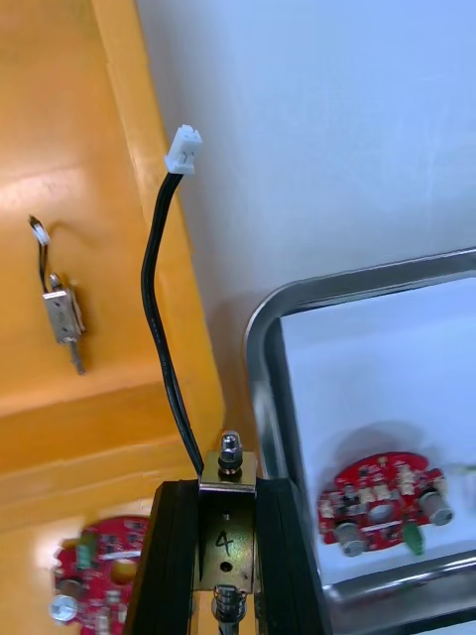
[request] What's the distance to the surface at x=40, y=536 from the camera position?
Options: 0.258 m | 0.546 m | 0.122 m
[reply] 0.258 m
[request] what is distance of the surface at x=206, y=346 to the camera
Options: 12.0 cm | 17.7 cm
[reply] 17.7 cm
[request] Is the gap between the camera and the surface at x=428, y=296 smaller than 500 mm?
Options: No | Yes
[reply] Yes
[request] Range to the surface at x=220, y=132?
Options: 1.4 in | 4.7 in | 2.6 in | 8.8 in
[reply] 8.8 in
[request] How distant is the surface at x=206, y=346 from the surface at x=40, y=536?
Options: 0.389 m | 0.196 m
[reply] 0.196 m
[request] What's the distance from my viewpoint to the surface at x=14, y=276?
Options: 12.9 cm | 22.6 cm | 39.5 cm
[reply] 22.6 cm
